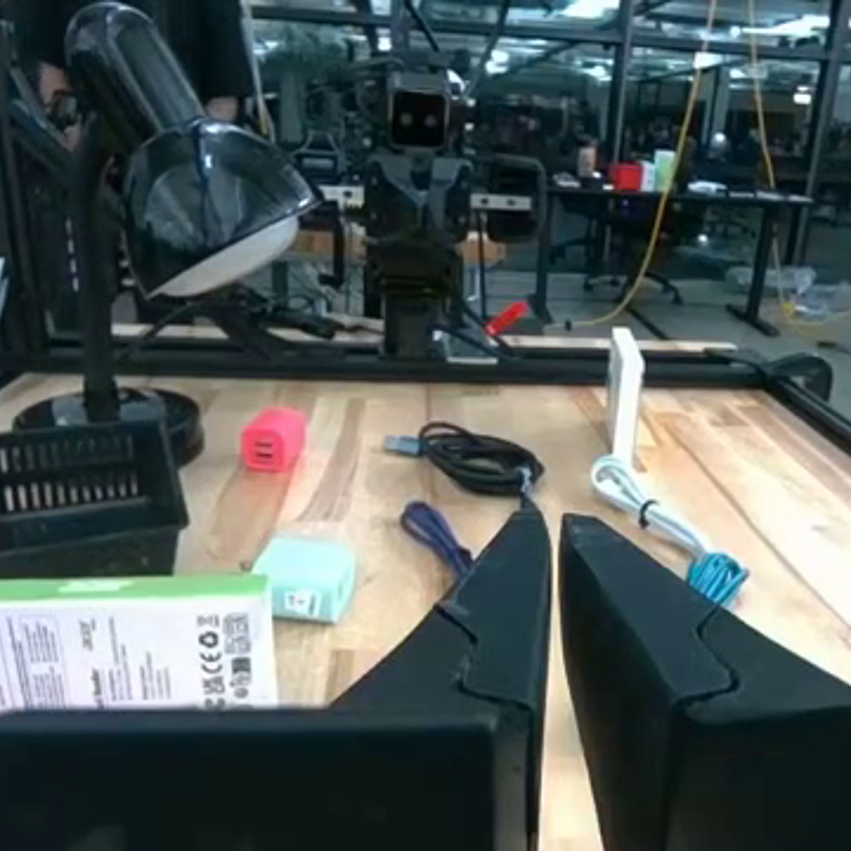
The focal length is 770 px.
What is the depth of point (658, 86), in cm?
430.3
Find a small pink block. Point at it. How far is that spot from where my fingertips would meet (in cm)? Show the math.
Where the fingertips would meet: pixel (569, 550), depth ≈ 10.9 cm
Small pink block: pixel (275, 429), depth ≈ 53.3 cm
Forward = object depth - fingertip depth = 53.3 - 10.9 = 42.4 cm
Right of the fingertips ≈ -16.2 cm
Down from the fingertips ≈ -1.1 cm
Total distance = sqrt(forward^2 + right^2 + down^2) = sqrt(42.4^2 + (-16.2)^2 + (-1.1)^2) = 45.4 cm
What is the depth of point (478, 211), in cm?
59.3
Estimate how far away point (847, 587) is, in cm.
44.4
